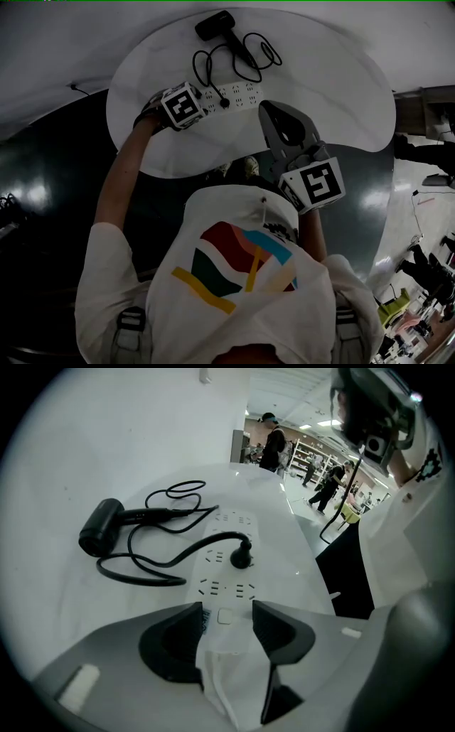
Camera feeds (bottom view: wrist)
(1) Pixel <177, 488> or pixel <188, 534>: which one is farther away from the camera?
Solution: pixel <177, 488>
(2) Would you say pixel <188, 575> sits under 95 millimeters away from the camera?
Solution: no
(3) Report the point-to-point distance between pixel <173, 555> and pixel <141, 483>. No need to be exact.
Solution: about 373 millimeters
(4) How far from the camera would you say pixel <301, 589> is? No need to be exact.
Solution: about 161 millimeters
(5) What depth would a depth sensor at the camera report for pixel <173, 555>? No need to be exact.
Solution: about 178 millimeters
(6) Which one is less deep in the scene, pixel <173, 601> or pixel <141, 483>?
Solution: pixel <173, 601>
